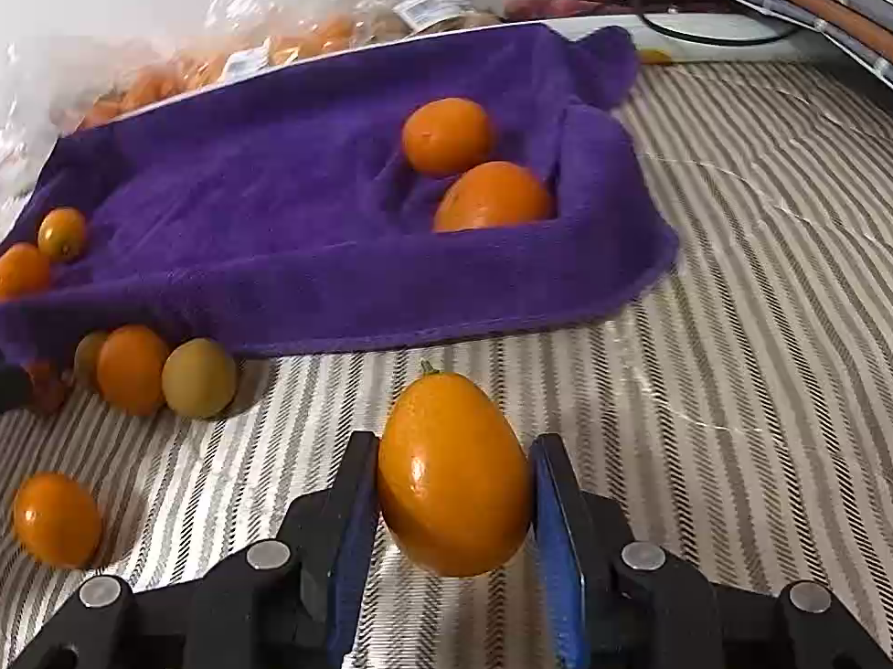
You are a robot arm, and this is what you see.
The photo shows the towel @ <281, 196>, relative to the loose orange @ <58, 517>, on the right.
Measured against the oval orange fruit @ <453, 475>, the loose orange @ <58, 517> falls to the left in the image.
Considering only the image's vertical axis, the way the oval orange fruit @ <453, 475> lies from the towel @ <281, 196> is down.
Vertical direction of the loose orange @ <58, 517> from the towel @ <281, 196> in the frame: down
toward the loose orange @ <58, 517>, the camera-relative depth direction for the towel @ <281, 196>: closer
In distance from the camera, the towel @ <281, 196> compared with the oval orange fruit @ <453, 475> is farther.
